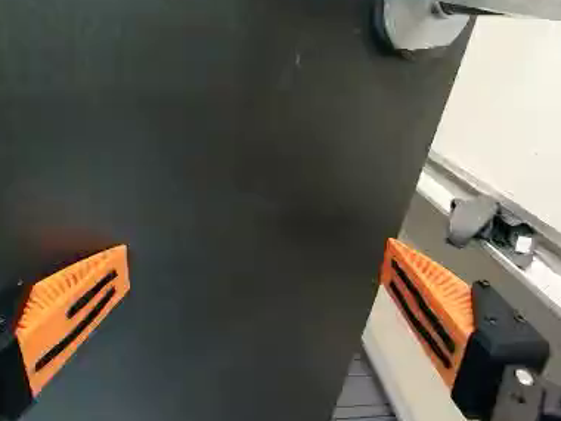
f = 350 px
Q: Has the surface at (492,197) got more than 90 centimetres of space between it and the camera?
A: no
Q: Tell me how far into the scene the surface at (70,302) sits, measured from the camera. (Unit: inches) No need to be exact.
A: 5 inches.
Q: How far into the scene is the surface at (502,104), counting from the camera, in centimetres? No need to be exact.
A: It's roughly 66 centimetres from the lens.
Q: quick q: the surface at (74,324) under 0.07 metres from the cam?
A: no
